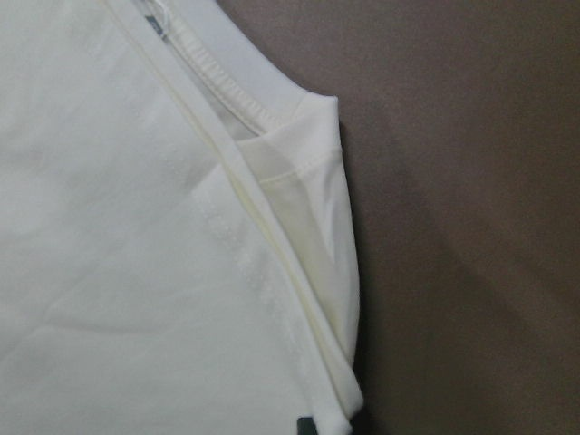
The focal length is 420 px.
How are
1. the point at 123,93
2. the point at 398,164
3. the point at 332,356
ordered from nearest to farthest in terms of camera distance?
the point at 332,356 < the point at 398,164 < the point at 123,93

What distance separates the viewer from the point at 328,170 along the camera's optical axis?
179 mm

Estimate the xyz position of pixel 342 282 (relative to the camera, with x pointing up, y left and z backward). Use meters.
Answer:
(-0.026, -0.020, -0.167)

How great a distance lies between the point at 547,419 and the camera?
163 millimetres

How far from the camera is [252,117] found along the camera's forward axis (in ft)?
0.614

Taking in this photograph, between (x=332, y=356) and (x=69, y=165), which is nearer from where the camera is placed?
(x=332, y=356)

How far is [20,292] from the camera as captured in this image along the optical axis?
0.201 m

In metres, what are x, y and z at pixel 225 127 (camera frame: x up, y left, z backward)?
(0.040, 0.030, -0.189)

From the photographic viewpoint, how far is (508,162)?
0.170 meters

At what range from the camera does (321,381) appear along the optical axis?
15.7cm

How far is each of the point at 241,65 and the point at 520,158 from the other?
0.126 m

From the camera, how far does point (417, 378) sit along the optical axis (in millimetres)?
172

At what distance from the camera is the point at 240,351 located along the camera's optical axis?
18.3 cm

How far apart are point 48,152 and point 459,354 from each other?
0.207m

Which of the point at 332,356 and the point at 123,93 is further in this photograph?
the point at 123,93

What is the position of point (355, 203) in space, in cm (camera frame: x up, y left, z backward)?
(0.5, -2.8, -17.9)

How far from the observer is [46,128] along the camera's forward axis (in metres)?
0.202

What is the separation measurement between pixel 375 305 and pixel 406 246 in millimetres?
28

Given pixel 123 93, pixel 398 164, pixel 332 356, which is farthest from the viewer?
pixel 123 93

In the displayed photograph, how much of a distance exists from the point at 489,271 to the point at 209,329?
121 mm

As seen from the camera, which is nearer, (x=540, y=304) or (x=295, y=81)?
(x=540, y=304)

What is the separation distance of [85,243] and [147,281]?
0.117ft

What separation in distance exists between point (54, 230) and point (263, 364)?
117mm
